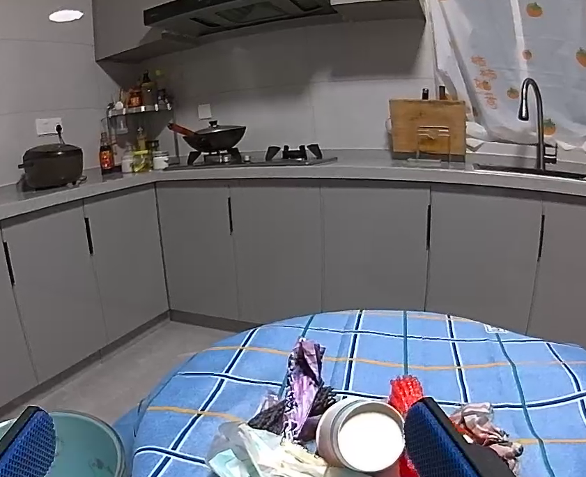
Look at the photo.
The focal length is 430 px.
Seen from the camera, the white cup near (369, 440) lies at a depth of 0.3 m.
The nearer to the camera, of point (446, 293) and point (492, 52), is point (446, 293).
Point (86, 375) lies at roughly 1.6 m from the camera.
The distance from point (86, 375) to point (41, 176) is 0.9 m.
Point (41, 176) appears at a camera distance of 1.6 m.
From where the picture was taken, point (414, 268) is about 1.6 m away.
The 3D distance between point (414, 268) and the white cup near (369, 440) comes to 1.4 m.
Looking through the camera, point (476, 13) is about 1.8 m away.
